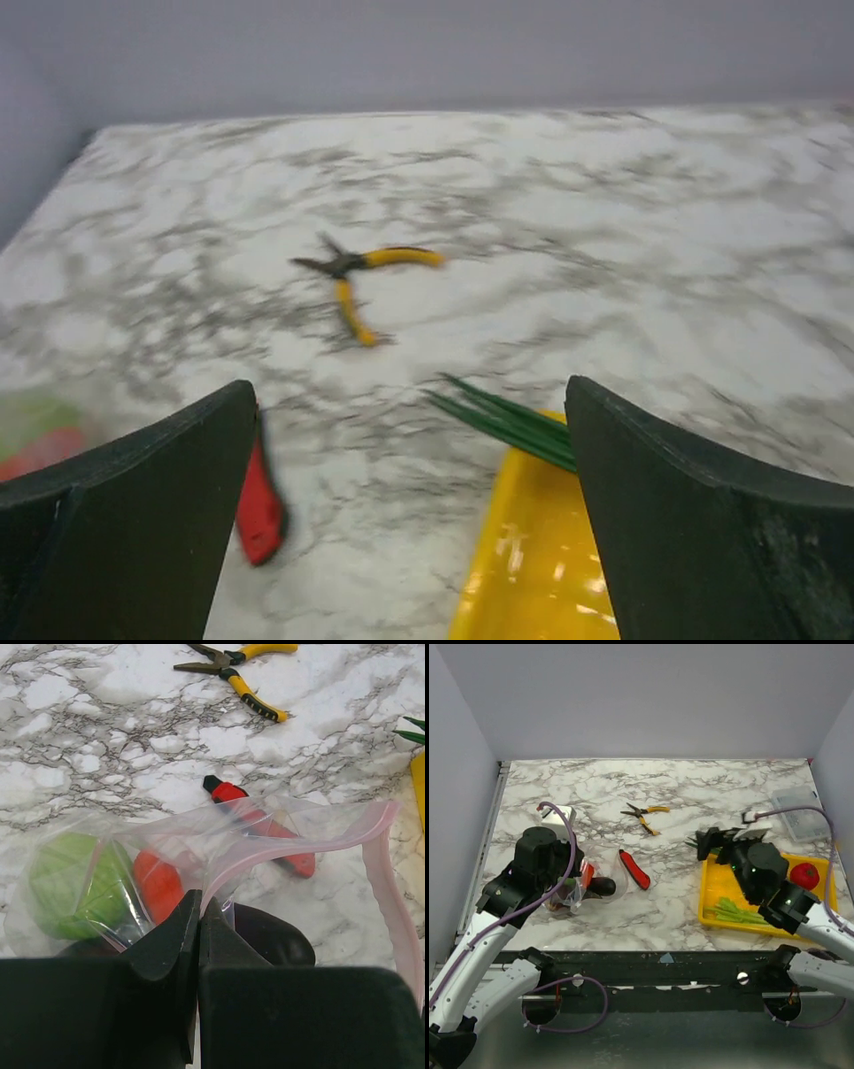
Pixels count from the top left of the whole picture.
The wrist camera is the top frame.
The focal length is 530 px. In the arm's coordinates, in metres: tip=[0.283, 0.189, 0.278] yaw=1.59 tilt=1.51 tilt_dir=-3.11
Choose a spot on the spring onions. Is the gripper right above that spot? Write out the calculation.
Spring onions: at (514, 420)
Spot straight below the gripper: (483, 552)
Error right in the picture ≈ 0.026 m
Error up in the picture ≈ 0.077 m
Picture right, in the arm's axes = (cos(yaw), sin(yaw)) = (cos(1.59), sin(1.59)) = (-0.019, 1.000)
Picture up, in the arm's axes = (-sin(yaw), cos(yaw)) = (-1.000, -0.019)
Move = error right × picture right + error up × picture up = 0.026 × (-0.019, 1.000) + 0.077 × (-1.000, -0.019) = (-0.077, 0.025) m
Goal = tip + move = (0.283, 0.189) + (-0.077, 0.025) = (0.206, 0.214) m
Length of the move = √((-0.077)² + 0.025²) = 0.081 m
Lined up (within 0.02 m)? 0.081 ≥ 0.02, so no
